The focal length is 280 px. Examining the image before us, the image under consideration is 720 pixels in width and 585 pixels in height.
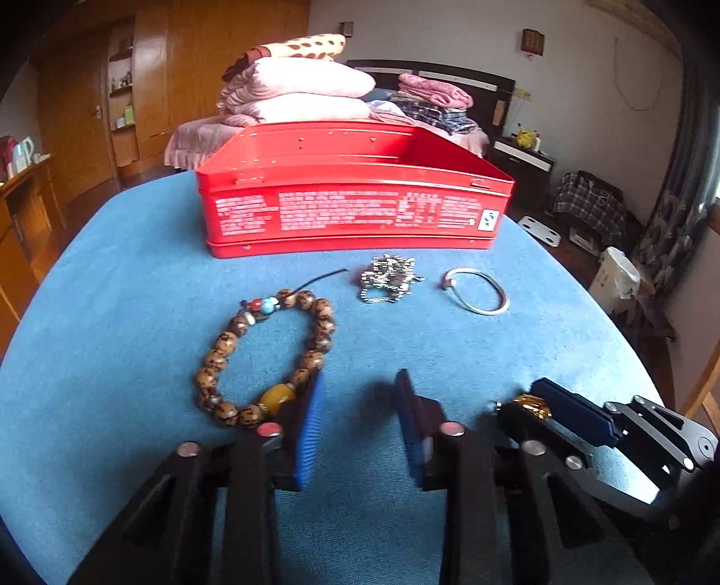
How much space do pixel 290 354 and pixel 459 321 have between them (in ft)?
0.329

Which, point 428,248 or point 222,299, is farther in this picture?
point 428,248

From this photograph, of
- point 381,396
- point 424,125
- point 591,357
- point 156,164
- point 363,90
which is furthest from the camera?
point 156,164

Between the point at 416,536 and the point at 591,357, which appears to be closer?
the point at 416,536

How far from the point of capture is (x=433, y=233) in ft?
0.680

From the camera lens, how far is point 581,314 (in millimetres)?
180

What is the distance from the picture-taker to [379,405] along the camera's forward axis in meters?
0.120

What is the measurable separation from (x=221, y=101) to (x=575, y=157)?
98.58 inches

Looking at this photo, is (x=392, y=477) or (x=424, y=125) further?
(x=424, y=125)

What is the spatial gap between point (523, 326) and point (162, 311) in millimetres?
239

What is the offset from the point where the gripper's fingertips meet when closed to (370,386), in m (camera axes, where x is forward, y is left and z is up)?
(-0.004, -0.005, -0.003)

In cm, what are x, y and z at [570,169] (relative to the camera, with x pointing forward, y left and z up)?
(157.0, -174.2, 112.9)

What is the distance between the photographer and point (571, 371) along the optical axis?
13.8 centimetres

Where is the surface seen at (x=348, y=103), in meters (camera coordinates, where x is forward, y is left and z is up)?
(1.076, 0.057, 0.986)

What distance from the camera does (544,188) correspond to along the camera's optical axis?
1.559 meters

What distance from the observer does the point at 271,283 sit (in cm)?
17.2

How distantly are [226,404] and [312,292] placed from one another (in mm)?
86

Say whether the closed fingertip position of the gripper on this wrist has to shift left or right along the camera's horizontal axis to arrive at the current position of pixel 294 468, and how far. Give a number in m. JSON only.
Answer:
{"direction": "left", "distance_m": 0.018}

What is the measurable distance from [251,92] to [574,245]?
2126mm

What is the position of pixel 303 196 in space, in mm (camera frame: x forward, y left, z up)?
(168, 37, 72)

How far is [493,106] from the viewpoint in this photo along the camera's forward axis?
1.687 meters

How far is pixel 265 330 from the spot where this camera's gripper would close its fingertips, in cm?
5.7

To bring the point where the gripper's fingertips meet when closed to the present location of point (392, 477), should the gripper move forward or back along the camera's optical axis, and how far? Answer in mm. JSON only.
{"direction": "back", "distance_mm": 34}

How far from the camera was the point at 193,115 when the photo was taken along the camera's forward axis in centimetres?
216.3

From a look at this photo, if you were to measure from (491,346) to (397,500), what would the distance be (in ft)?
0.334

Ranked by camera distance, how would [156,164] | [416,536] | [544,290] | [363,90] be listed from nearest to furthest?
[416,536]
[544,290]
[363,90]
[156,164]

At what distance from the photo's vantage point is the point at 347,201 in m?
0.176
